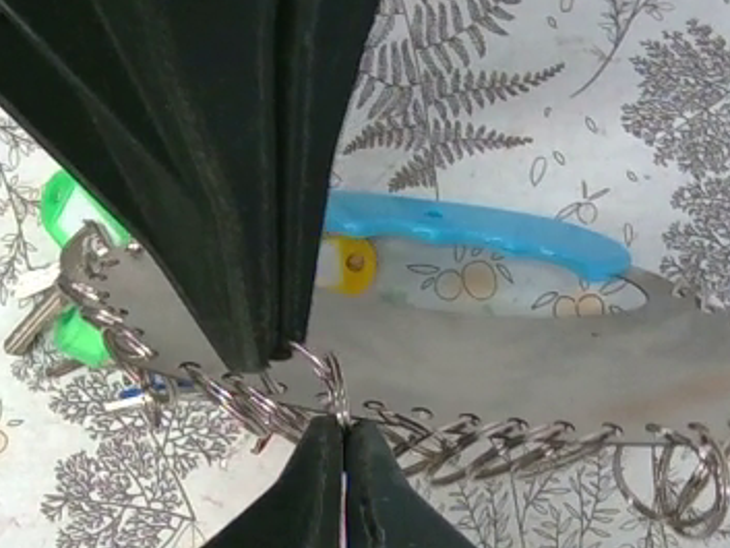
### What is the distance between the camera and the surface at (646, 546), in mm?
Maybe 245 mm.

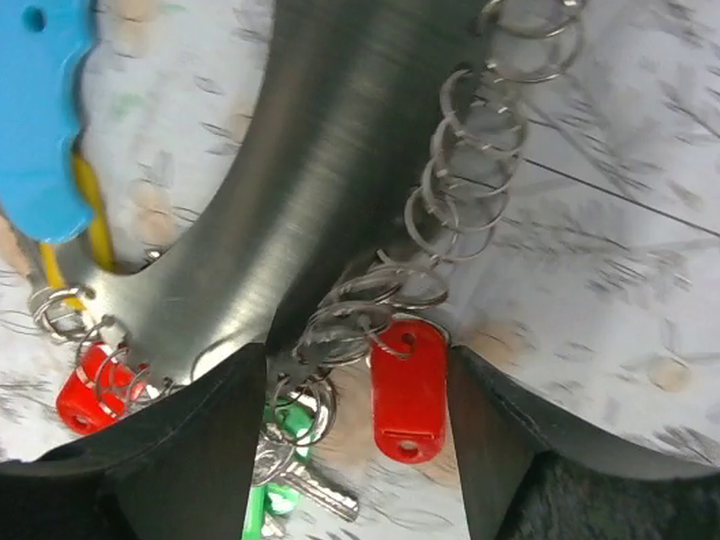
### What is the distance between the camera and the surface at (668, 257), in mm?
Maybe 133 mm.

